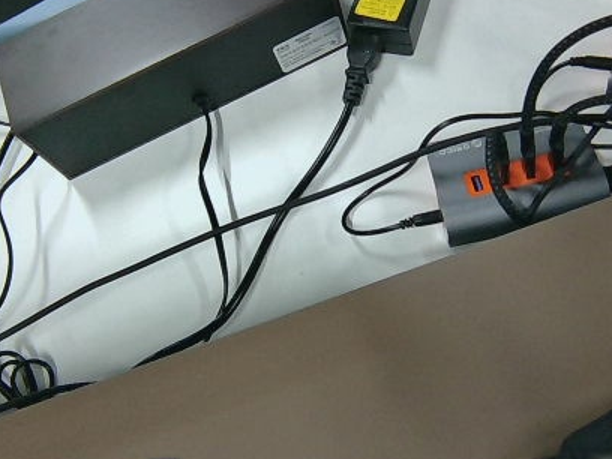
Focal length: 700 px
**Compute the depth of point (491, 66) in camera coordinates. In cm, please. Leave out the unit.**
41.5

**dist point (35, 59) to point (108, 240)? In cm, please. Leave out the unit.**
11.8

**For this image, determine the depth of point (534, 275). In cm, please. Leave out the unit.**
29.9

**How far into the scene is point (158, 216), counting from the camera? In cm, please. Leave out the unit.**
42.7

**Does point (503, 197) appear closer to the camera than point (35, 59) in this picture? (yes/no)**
Yes.

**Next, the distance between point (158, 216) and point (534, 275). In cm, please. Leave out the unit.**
23.0

